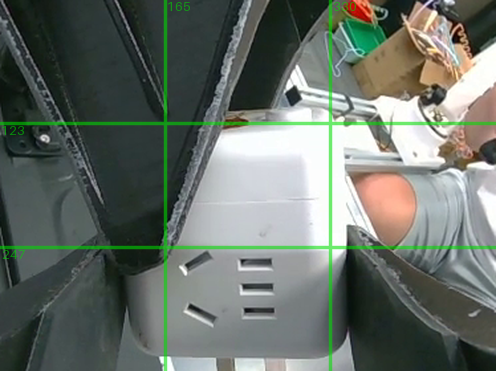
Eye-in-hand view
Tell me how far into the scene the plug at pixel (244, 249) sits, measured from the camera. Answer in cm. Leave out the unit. 11.8
